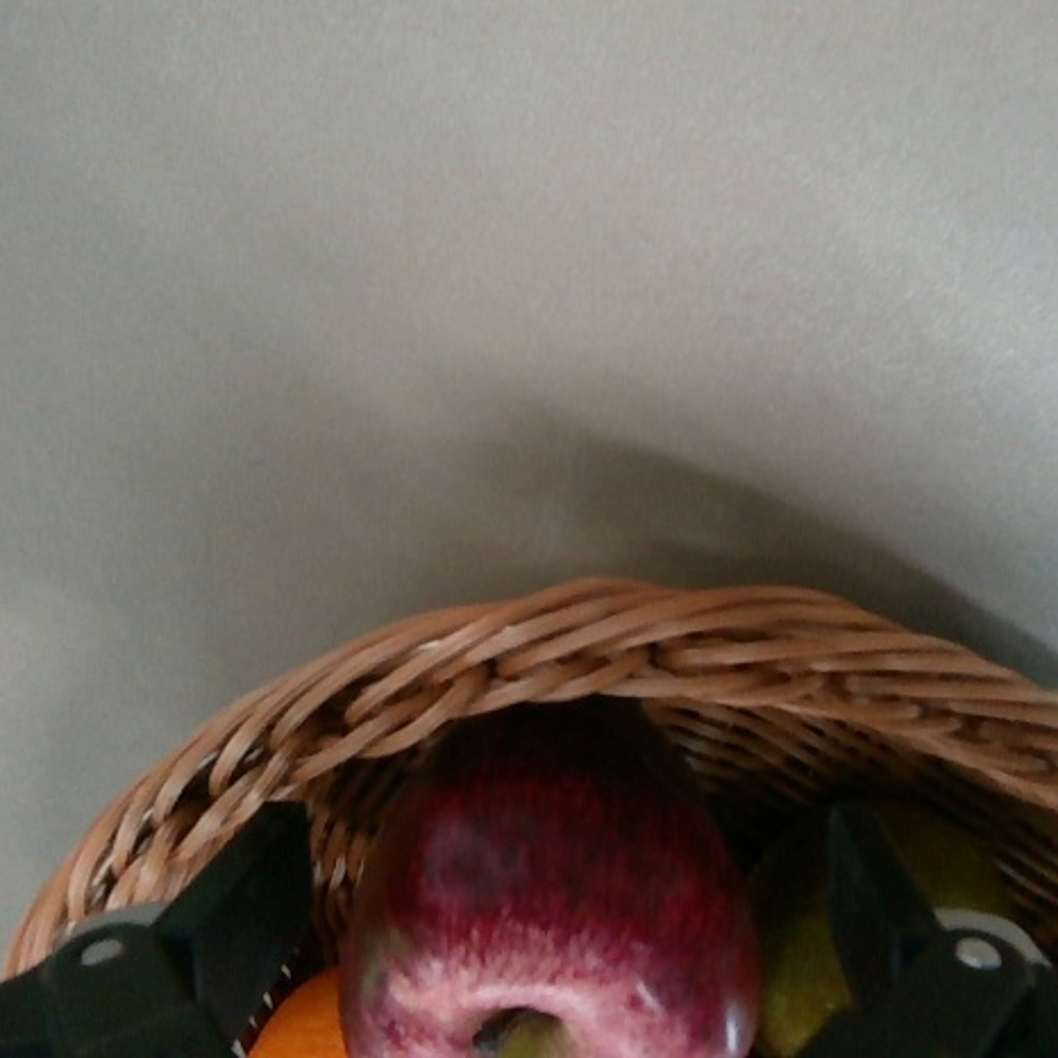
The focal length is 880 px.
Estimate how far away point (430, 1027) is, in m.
0.134
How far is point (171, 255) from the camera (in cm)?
17.3
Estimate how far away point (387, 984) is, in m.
0.135
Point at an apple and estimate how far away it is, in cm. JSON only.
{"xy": [550, 875], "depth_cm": 13.4}
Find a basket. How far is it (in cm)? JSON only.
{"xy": [795, 695], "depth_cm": 14.0}
